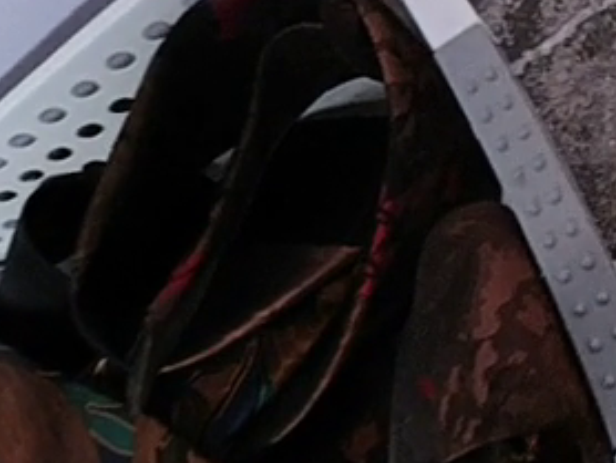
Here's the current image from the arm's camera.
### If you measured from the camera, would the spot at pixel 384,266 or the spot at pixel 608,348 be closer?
spot at pixel 608,348

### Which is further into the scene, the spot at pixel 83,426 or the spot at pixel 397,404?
spot at pixel 83,426

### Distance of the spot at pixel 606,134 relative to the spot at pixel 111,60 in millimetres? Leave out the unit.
142

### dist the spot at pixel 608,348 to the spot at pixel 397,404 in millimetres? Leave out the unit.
47

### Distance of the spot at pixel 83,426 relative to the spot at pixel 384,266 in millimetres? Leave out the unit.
113

